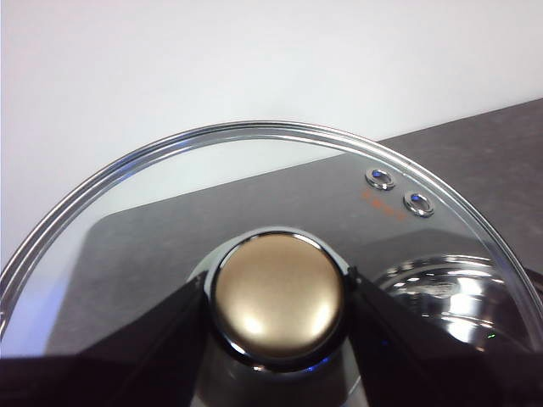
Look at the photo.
What's the as-the-crow-flies distance from the spot at pixel <475, 142> to the point at <254, 169>? Reply in plain English. Approximately 47.7 cm.
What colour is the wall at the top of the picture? The wall is white.
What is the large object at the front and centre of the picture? It is a clear pot lid with a round knob in the middle.
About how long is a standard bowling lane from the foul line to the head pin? It is about 18 metres, or 60 feet, long.
If you stretched a string from the spot at pixel <94, 286> straight to the spot at pixel <261, 86>, how long would it be? Reply in plain English. Close to 48.9 cm.
need distance the spot at pixel <527, 136> to the spot at pixel <8, 130>
Reply in plain English. Just about 101.3 cm.
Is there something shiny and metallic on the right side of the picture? Yes, there is a shiny metallic object on the right side.
Could you figure out which of the point at <254, 169> and the spot at pixel <94, 286> is farther away? Reply in plain English. The point at <254, 169>.
